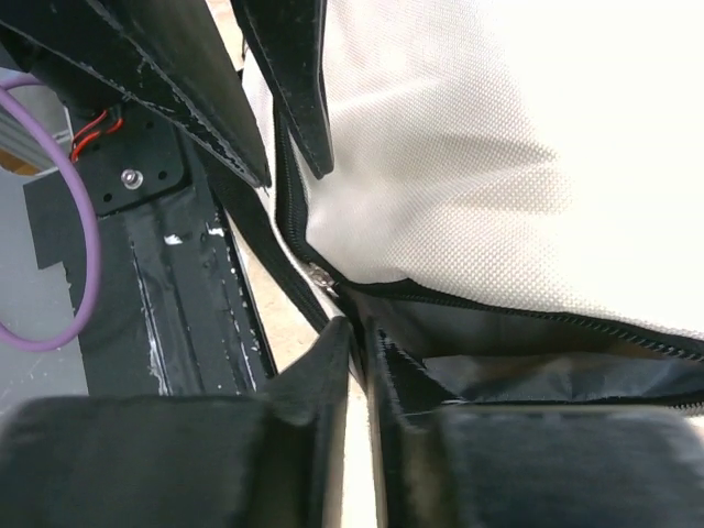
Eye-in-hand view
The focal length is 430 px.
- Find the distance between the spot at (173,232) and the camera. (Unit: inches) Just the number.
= 11.0
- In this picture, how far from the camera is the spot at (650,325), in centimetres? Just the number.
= 8.0
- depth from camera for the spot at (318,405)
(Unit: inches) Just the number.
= 2.8
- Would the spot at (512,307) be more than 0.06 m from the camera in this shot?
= Yes.
